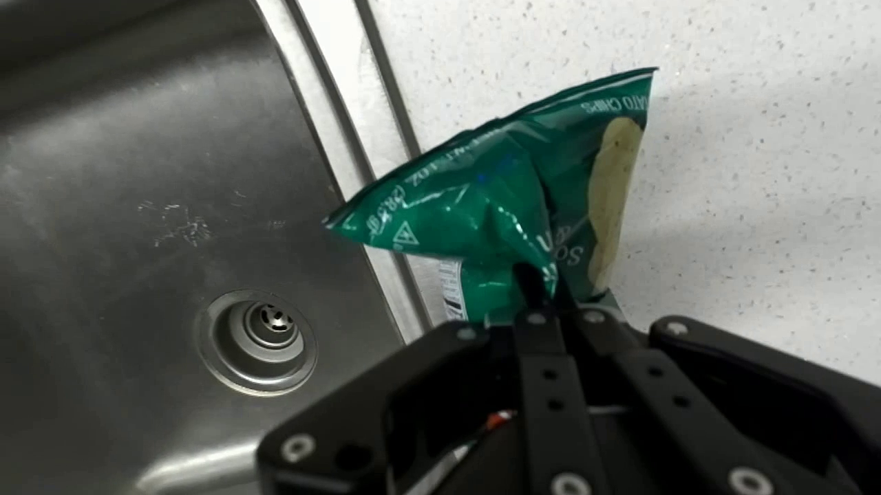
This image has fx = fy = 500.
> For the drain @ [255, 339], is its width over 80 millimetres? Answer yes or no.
yes
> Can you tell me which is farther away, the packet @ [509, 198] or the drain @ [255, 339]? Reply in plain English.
Measured from the camera, the farther of the packet @ [509, 198] and the drain @ [255, 339] is the drain.
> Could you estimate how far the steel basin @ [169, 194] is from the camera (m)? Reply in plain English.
Measured from the camera, the steel basin @ [169, 194] is 0.423 metres away.
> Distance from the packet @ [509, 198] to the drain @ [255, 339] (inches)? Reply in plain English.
As the crow flies, the drain @ [255, 339] to the packet @ [509, 198] is 17.7 inches.
